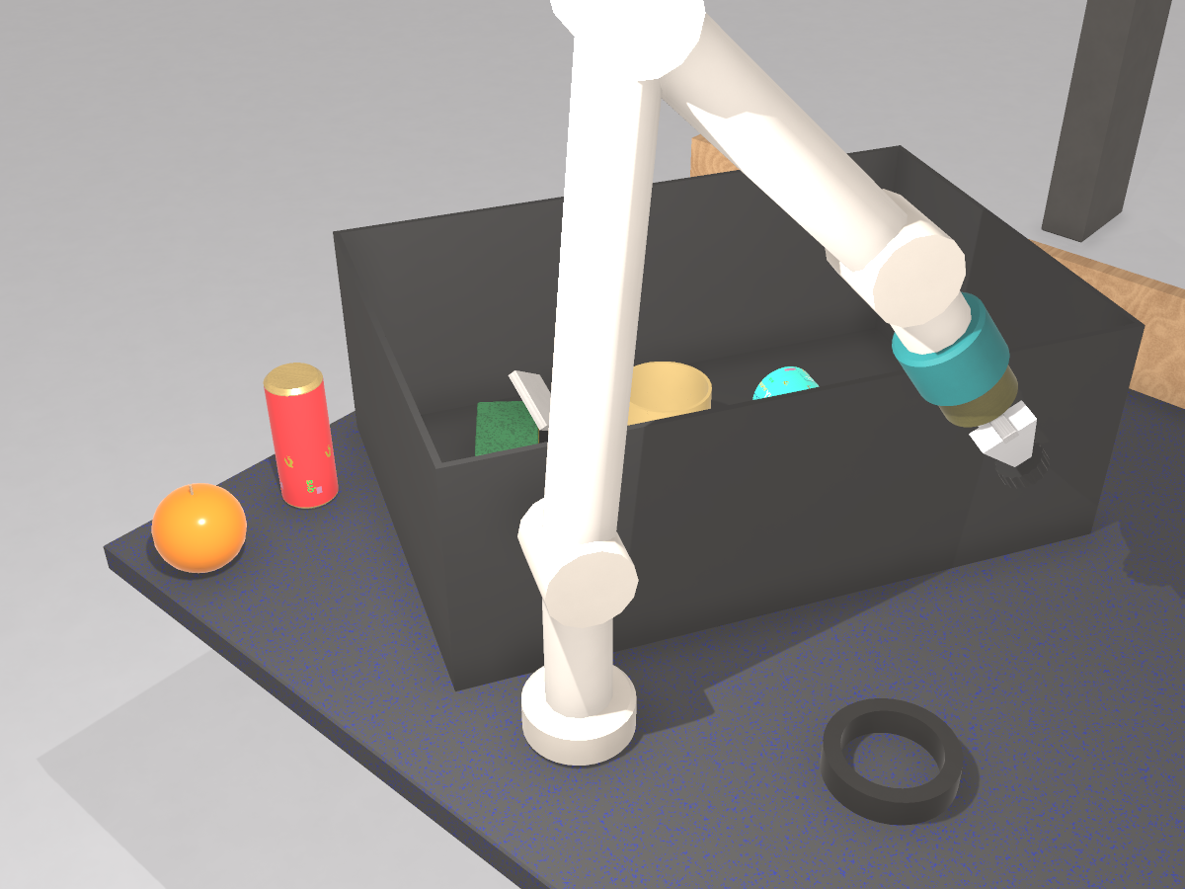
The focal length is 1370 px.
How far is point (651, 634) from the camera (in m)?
1.131
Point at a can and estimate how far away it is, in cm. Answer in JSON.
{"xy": [301, 435], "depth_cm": 123.5}
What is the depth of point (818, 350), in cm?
151.4
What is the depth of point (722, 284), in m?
1.450
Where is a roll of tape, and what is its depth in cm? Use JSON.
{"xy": [881, 796], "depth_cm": 97.1}
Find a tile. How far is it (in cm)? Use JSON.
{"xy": [533, 396], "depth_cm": 133.1}
